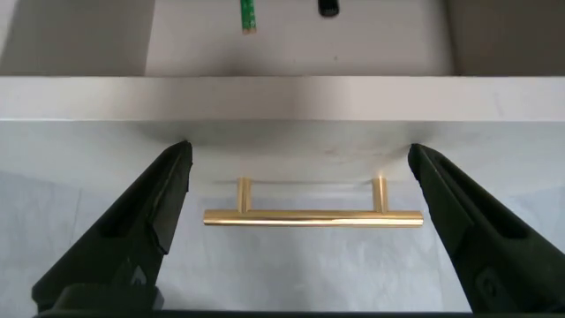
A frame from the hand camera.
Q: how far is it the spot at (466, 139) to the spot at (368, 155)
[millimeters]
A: Roughly 43mm
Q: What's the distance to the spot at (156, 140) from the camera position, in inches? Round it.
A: Roughly 5in
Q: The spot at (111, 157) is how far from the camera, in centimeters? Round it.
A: Roughly 16cm
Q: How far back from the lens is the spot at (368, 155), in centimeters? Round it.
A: Roughly 15cm
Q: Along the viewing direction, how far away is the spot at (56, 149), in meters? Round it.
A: Roughly 0.15m
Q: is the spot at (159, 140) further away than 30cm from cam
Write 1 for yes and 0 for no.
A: 0
